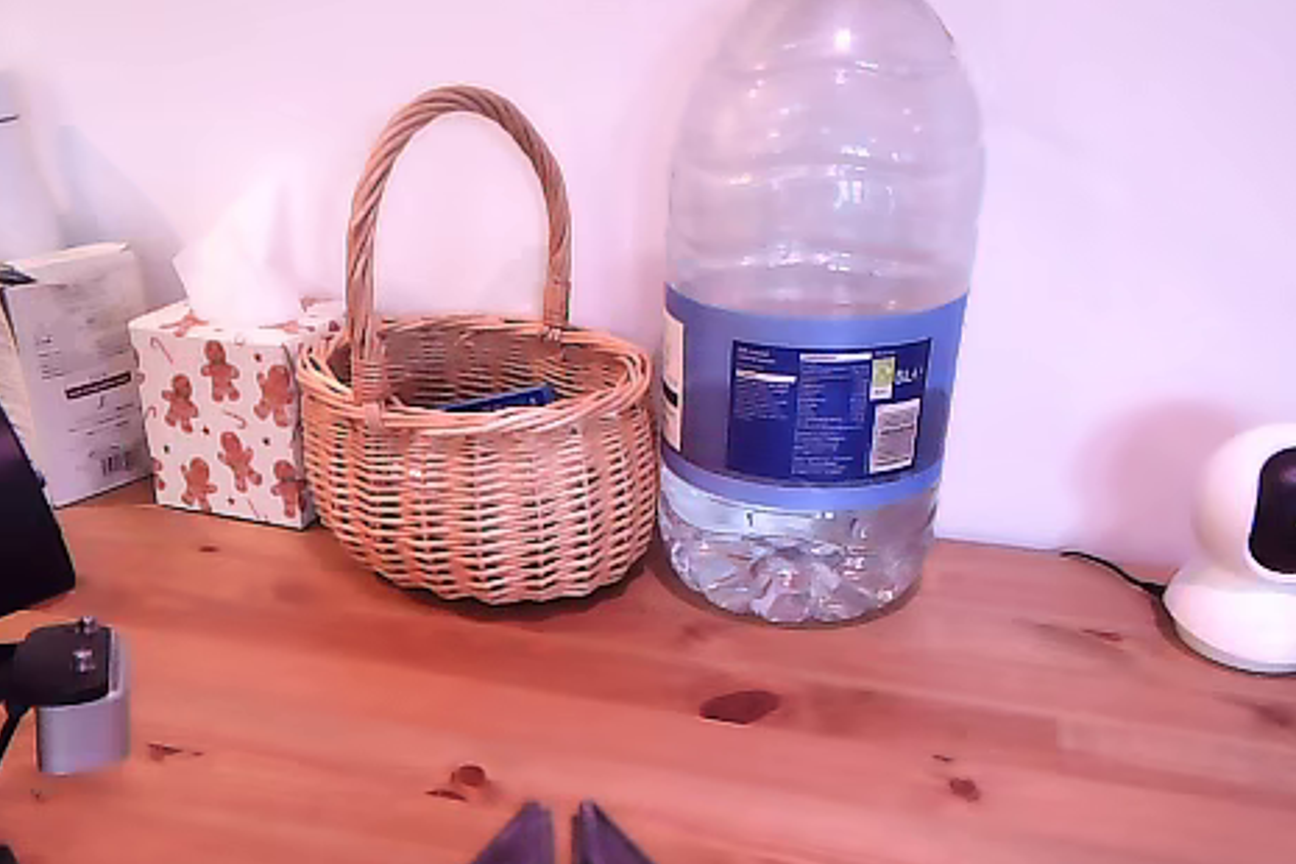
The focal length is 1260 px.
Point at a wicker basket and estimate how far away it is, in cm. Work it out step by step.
Location: (477, 447)
Endpoints: (451, 84), (491, 604)
Span in pixels = sqrt((491 - 451)^2 + (604 - 84)^2) = 522 px
Actual span ≈ 27.4 cm
Depth = focal length * actual span / span in pixels = 1260 * 27.4 / 522 = 66.1 cm
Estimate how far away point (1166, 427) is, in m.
0.704
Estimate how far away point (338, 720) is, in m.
0.616
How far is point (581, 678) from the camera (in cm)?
64.5
